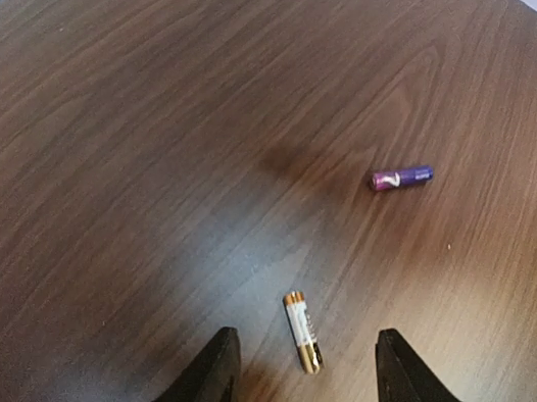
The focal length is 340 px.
> Would pushing the gold-brown battery located at (303, 335) away from the blue-purple battery located at (385, 180) send it rightward in this image?
no
> From the camera's view, the gold-brown battery located at (303, 335) is on which side of the blue-purple battery located at (385, 180): left or right?
left
